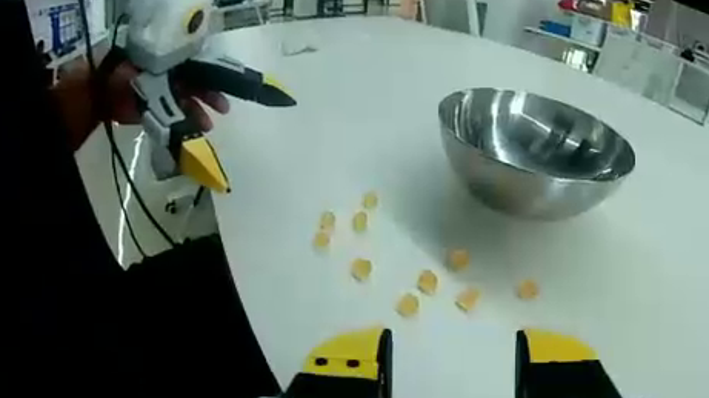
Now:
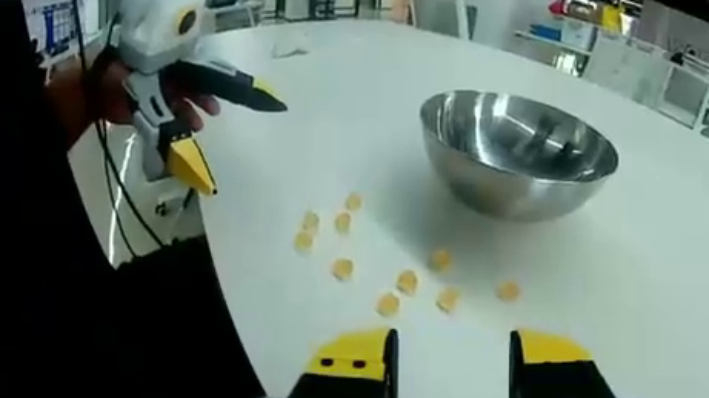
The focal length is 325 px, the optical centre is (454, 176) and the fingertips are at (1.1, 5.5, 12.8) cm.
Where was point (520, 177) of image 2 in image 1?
[538, 176]
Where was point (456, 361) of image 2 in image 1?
[473, 361]
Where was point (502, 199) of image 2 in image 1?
[519, 197]
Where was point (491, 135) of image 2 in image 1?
[508, 134]
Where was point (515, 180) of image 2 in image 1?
[534, 179]
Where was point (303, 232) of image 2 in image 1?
[321, 232]
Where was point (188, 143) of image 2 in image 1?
[200, 142]
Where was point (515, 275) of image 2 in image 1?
[534, 274]
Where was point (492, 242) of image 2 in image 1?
[511, 240]
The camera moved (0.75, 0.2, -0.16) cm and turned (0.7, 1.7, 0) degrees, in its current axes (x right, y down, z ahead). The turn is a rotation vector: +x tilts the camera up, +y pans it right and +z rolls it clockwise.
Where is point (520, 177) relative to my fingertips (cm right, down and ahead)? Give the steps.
In image 1: (538, 176)
Lens distortion: too large to triangulate
Depth by eye ≈ 22.8 cm
Right of the camera = (x - centre x) * depth / focal length = (520 - 454) * 22.8 / 325 = 4.6 cm
Down from the camera = (y - centre y) * depth / focal length = (177 - 176) * 22.8 / 325 = 0.1 cm
From the fingertips = (right, down, depth) - fingertips = (4.6, 0.1, 22.8) - (1.1, 5.5, 12.8) = (3.5, -5.4, 10.0) cm
Between the fingers? no
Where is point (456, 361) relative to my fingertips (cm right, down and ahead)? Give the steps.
In image 1: (473, 361)
Lens distortion: too large to triangulate
Depth by eye ≈ 18.7 cm
Right of the camera ≈ 0.1 cm
Down from the camera ≈ 12.1 cm
From the fingertips = (right, down, depth) - fingertips = (0.1, 12.1, 18.7) - (1.1, 5.5, 12.8) = (-1.0, 6.6, 5.9) cm
Between the fingers? no
